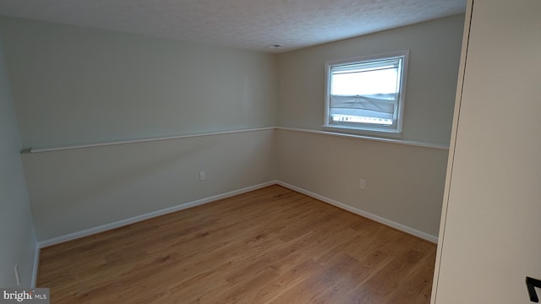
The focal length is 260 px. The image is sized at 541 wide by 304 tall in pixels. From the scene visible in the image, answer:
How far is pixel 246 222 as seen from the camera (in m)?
3.18

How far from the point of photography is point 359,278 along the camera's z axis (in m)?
2.17

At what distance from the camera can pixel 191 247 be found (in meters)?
2.65

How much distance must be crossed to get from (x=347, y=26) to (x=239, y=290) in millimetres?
2688

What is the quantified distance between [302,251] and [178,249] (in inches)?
49.3

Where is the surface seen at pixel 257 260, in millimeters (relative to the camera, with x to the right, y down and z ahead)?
(-124, 1027, 2420)

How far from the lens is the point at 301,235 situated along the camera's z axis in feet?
9.40

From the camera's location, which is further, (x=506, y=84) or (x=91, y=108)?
(x=91, y=108)

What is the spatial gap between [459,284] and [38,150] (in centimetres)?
337

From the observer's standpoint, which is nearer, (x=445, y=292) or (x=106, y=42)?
(x=445, y=292)

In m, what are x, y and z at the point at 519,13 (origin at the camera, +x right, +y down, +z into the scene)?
(0.76, -0.42, 0.78)

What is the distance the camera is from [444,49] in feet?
7.98

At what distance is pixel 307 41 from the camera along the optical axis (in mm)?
3354

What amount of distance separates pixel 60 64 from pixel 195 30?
1.38 m

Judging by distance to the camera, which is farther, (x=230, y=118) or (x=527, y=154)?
(x=230, y=118)

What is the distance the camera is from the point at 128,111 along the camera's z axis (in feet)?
9.92

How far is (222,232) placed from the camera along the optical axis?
294 cm

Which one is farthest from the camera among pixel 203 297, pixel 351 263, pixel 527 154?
pixel 351 263

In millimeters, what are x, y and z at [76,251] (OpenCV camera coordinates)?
(-1958, 1002, 2582)

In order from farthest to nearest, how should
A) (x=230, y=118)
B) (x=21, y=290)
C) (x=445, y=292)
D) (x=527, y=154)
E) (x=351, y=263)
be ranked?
(x=230, y=118) > (x=351, y=263) > (x=21, y=290) > (x=445, y=292) > (x=527, y=154)

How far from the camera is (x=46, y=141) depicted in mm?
2578

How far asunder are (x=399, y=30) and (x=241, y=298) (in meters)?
3.00

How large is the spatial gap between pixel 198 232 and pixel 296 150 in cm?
200
